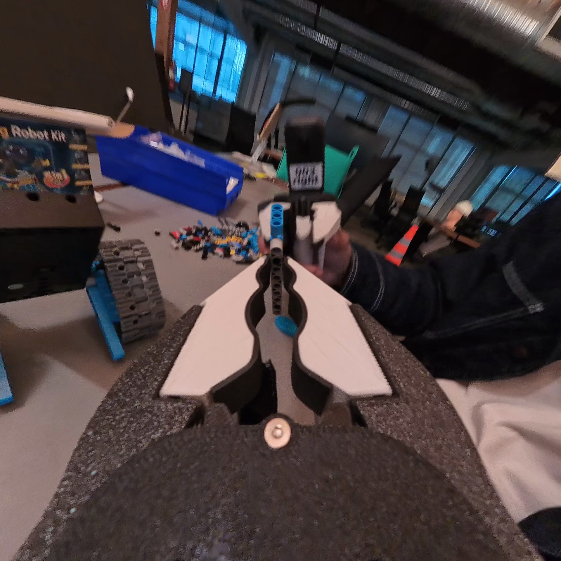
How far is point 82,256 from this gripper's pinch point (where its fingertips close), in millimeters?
142

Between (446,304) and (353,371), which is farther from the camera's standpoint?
(446,304)

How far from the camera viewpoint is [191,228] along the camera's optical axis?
465 mm

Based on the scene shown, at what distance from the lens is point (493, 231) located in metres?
4.682

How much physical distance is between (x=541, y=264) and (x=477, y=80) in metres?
5.552

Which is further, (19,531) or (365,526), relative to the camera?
(19,531)

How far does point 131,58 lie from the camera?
15.67 inches

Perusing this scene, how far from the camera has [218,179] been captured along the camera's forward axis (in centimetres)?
51.5

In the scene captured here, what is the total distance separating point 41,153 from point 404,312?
575 millimetres

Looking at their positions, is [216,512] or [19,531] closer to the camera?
[216,512]

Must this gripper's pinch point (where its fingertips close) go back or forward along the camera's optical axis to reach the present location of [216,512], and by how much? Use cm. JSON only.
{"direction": "back", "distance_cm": 11.2}

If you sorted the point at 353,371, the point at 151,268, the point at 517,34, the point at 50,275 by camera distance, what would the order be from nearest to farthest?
the point at 353,371 < the point at 50,275 < the point at 151,268 < the point at 517,34

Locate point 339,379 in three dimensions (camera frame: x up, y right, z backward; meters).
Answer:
(-0.028, 0.017, -0.067)

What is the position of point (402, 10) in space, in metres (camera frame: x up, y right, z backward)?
(3.899, 1.758, -3.401)

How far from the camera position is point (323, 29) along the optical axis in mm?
4127

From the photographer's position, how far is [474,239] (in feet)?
9.966

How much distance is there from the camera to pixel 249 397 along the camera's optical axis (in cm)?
7.5

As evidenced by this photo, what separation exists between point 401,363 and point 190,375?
0.206ft

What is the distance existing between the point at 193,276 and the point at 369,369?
0.323 metres

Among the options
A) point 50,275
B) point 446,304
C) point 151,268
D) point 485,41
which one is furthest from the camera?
point 485,41

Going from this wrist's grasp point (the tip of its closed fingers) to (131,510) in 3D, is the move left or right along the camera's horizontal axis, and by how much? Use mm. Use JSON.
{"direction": "left", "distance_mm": 26}

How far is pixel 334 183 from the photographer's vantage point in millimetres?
1404

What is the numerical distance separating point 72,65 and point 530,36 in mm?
4140

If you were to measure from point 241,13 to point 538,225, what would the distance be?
275.91 inches

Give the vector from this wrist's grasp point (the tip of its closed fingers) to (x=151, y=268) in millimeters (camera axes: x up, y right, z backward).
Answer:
(-3, -123, -72)

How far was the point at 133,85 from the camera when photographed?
40.7 cm

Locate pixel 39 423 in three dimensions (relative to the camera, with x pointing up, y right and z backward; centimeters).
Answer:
(-9.7, -16.4, -16.0)
